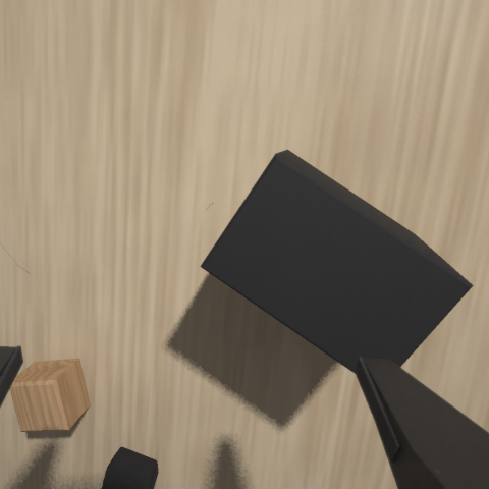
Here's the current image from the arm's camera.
shift to point the gripper at the block at pixel (50, 395)	Left by 6.9 cm, down by 9.9 cm
the box at pixel (333, 266) horizontal side vs hand	Right
end effector approach distance the block at pixel (50, 395)	9.1 cm
